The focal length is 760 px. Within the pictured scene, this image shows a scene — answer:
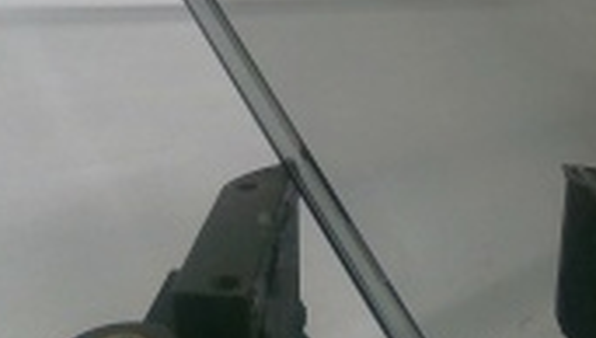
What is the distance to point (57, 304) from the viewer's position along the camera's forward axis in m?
0.118

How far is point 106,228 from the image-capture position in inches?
5.14

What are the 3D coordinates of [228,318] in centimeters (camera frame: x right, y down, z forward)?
(-0.6, 1.4, 6.8)

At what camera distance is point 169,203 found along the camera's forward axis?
0.458ft

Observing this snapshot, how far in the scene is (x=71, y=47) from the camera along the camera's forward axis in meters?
0.152

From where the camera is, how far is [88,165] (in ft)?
0.449

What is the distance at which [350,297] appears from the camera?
0.472ft

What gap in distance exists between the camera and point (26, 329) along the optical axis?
113 mm

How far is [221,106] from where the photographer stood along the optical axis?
0.162m

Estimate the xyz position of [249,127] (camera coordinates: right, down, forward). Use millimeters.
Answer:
(-10, -9, 162)

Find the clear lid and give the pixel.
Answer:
(454, 95)
